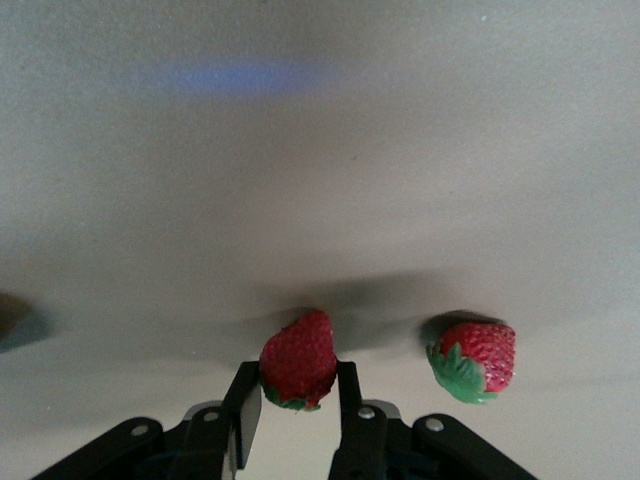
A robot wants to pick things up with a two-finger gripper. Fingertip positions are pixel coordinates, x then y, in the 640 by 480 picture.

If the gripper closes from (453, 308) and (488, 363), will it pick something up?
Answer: Yes

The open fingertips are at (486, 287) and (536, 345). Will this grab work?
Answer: No

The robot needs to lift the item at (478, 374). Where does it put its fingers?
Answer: [[413, 351], [525, 343]]

